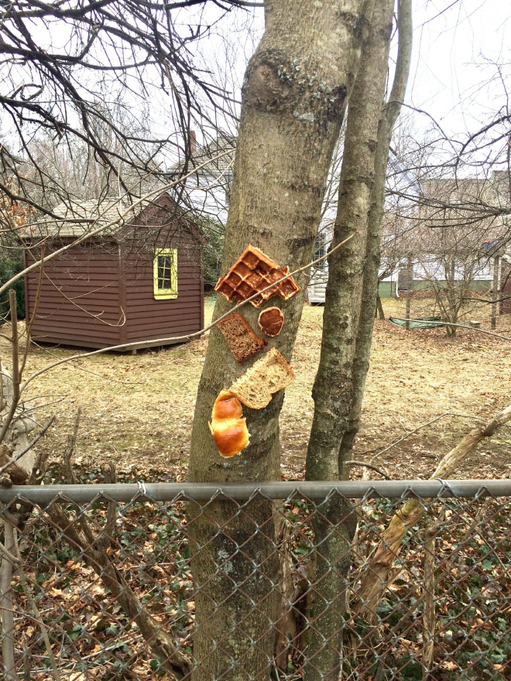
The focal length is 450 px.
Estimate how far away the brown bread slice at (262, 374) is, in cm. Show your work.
Edge pixels: (240, 402), (285, 360)
True size ≈ 18.2 cm
Size in pixels = sqrt((285 - 240)^2 + (402 - 360)^2) = 62 px
Distance from the camera = focal length * true size / size in pixels = 450 * 18.2 / 62 = 132.1 cm
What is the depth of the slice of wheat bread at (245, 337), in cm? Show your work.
Edge pixels: (228, 316), (254, 355)
True size ≈ 13.7 cm
Size in pixels = sqrt((254 - 228)^2 + (355 - 316)^2) = 47 px
Distance from the camera = focal length * true size / size in pixels = 450 * 13.7 / 47 = 131.2 cm
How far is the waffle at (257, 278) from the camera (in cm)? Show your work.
Edge pixels: (239, 255), (292, 296)
True size ≈ 19.3 cm
Size in pixels = sqrt((292 - 239)^2 + (296 - 255)^2) = 67 px
Distance from the camera = focal length * true size / size in pixels = 450 * 19.3 / 67 = 129.6 cm
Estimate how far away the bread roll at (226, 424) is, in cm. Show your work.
Edge pixels: (220, 392), (238, 454)
True size ≈ 19.5 cm
Size in pixels = sqrt((238 - 220)^2 + (454 - 392)^2) = 65 px
Distance from the camera = focal length * true size / size in pixels = 450 * 19.5 / 65 = 135.0 cm
